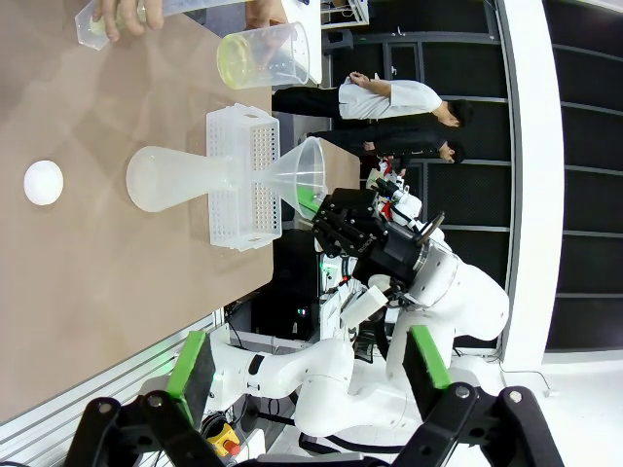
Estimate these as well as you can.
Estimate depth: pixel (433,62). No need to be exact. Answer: 182 inches
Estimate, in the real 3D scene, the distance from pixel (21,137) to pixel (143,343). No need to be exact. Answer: 14 inches
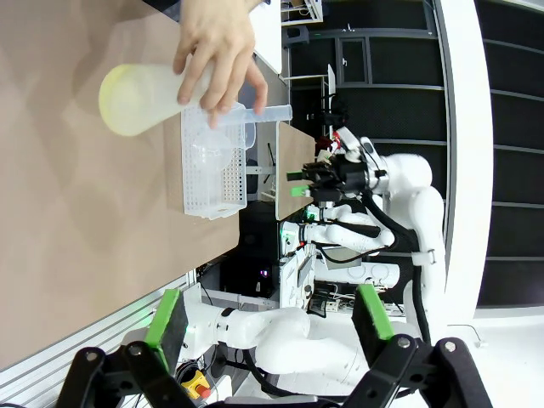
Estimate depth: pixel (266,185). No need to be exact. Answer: 122 inches
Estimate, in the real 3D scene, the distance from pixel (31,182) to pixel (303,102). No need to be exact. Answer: 198 inches
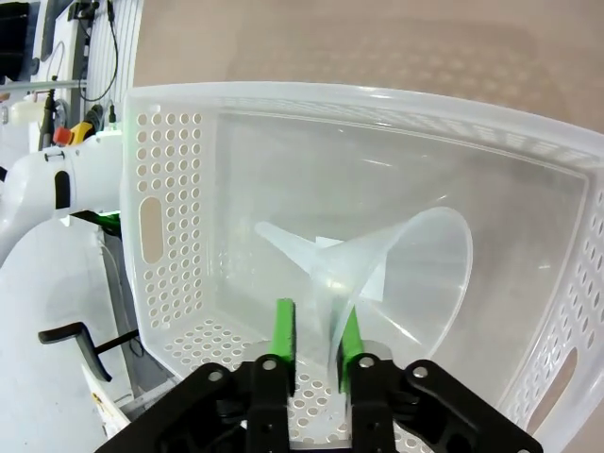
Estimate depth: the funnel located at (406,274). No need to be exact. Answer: 8 inches
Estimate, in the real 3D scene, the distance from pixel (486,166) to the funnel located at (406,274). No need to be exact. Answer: 3 inches
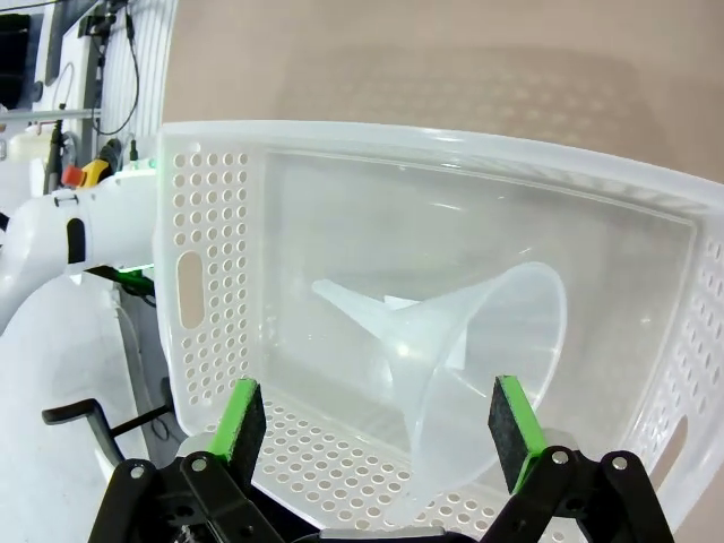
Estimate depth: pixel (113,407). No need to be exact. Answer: 100 inches
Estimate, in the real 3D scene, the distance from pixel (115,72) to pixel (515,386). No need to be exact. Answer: 34 inches
